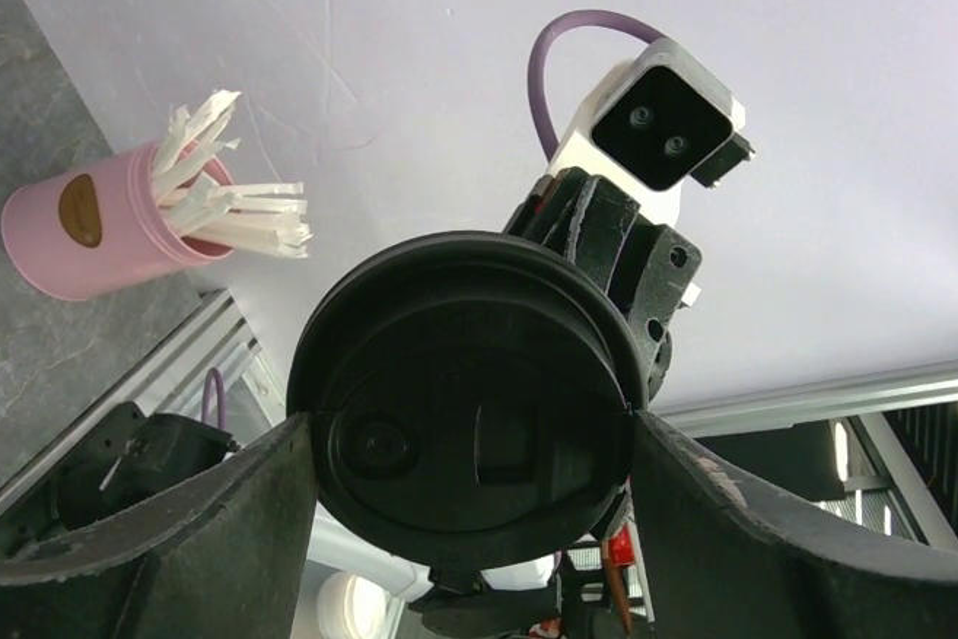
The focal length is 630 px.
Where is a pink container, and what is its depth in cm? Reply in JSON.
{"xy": [91, 241], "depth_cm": 49.2}
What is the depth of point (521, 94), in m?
0.60
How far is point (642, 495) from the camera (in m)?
0.14
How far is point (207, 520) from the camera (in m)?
0.09
